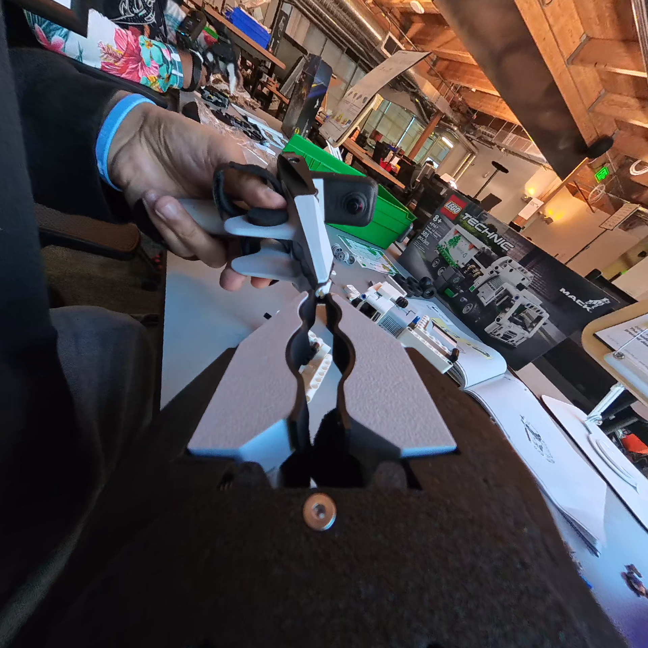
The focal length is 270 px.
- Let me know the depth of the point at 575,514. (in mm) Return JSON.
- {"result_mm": 294}
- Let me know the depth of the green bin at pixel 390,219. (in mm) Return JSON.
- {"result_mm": 628}
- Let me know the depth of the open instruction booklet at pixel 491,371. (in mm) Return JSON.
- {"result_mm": 424}
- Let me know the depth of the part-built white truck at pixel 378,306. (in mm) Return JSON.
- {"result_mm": 274}
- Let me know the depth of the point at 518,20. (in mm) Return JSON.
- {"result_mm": 3528}
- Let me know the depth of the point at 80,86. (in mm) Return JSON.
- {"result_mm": 184}
